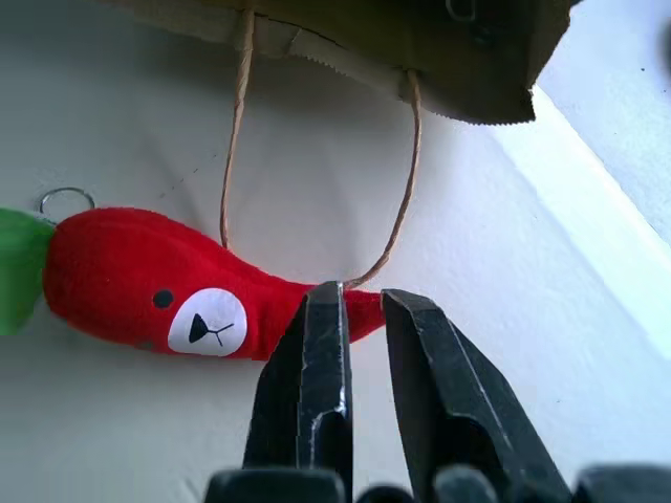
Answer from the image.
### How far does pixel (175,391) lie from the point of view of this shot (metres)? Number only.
0.137

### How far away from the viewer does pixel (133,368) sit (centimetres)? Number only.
13.5

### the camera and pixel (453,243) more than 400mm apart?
no

